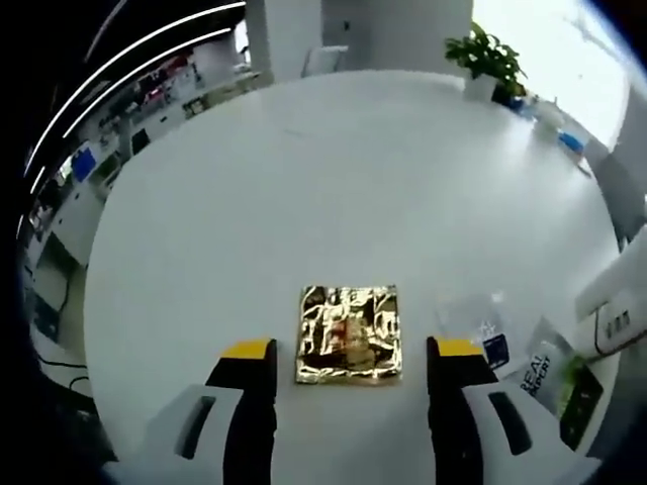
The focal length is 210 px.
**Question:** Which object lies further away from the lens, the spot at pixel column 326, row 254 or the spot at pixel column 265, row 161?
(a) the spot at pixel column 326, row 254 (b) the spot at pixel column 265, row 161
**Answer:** (b)

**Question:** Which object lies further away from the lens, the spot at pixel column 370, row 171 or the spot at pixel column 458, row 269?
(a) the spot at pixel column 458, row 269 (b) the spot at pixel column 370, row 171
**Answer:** (b)

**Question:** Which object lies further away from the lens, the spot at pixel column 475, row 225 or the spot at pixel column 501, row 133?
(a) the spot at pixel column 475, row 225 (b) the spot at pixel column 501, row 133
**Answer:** (b)

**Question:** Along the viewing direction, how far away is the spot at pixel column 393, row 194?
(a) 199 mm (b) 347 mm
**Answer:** (a)

